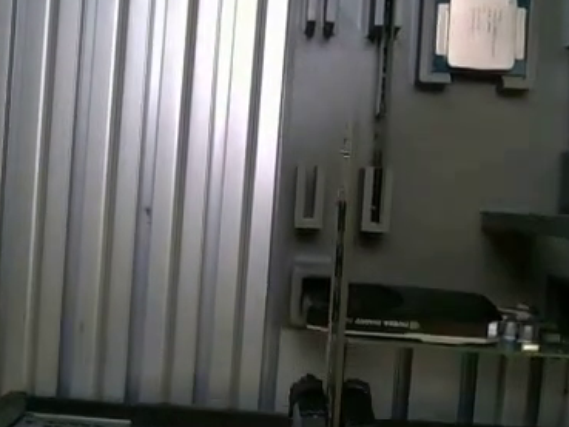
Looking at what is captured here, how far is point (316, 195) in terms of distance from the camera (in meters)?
0.330

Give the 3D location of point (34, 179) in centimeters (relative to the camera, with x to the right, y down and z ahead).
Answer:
(-14.2, -1.9, 34.5)

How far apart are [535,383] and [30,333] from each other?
299 millimetres

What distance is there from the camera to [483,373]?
0.358 meters

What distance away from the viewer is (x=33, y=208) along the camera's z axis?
34.4cm

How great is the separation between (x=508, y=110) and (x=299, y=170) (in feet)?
0.400

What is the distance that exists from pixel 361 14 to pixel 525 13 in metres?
0.088

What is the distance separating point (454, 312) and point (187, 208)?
0.517 ft

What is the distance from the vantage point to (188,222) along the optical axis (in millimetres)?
349

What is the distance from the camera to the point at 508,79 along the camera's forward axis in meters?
0.332

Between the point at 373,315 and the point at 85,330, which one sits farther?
the point at 85,330

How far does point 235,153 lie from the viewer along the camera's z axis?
1.145 feet

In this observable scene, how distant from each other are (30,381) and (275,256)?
0.160m

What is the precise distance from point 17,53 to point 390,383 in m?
0.290

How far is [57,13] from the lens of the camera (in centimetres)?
34.8

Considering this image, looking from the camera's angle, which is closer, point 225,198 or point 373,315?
point 373,315

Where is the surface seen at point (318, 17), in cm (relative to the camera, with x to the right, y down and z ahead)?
(1.9, -10.8, 33.7)

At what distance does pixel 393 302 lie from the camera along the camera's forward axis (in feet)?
0.953

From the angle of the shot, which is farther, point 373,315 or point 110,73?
point 110,73

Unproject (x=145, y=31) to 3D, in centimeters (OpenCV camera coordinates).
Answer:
(-7.9, -10.4, 34.8)

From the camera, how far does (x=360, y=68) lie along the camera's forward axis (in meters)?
0.338
